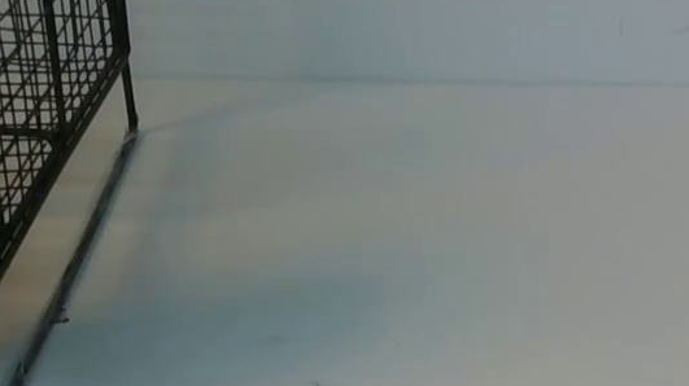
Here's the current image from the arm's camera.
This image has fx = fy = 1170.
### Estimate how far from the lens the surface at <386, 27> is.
About 586 mm.

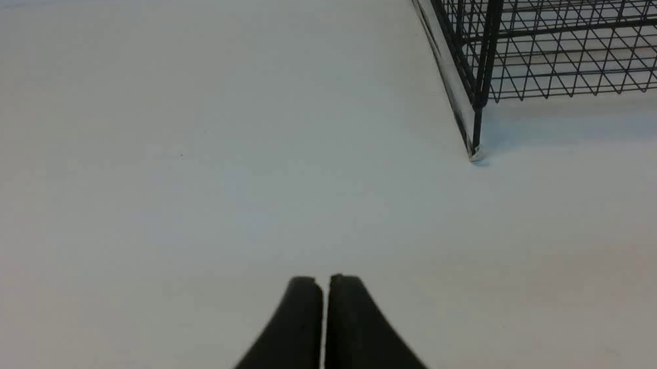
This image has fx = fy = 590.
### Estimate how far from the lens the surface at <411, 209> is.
About 329 mm.

